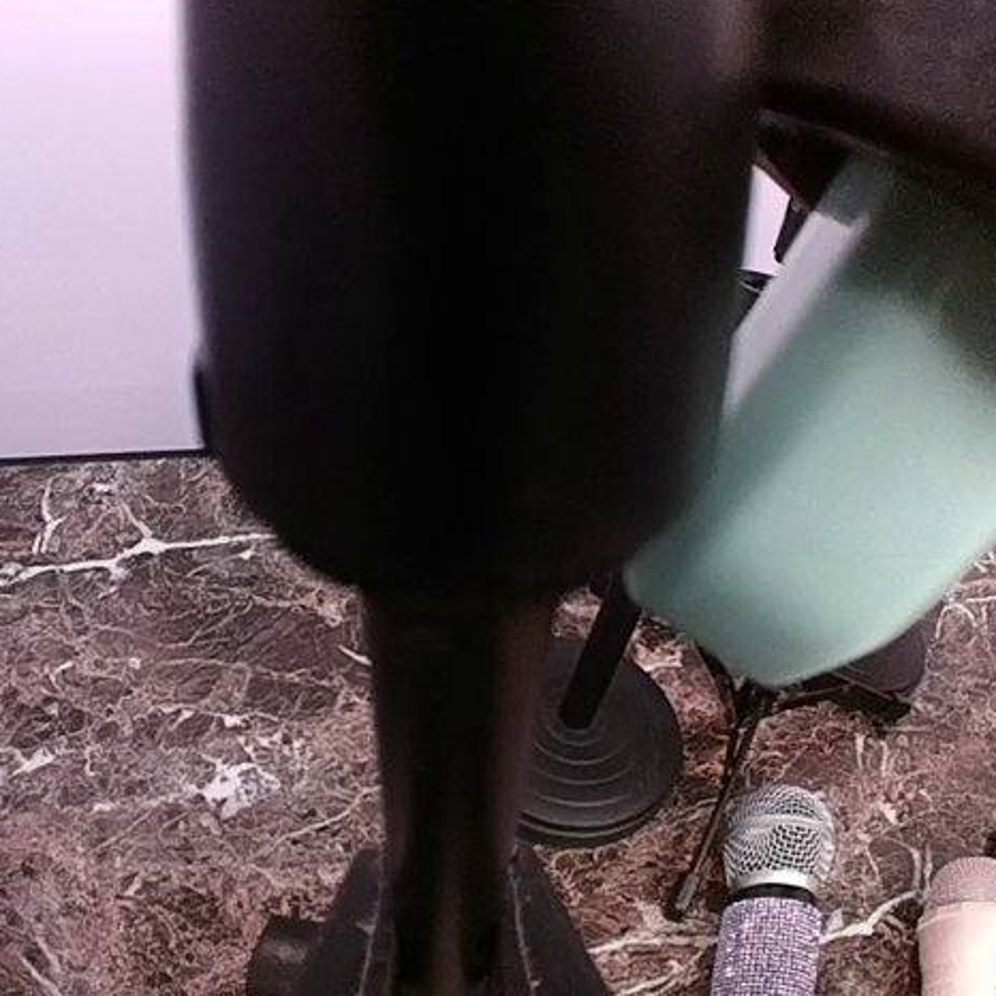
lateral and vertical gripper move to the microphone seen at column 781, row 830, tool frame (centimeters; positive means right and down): (13.7, 13.8)
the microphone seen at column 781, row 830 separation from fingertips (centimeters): 22.2
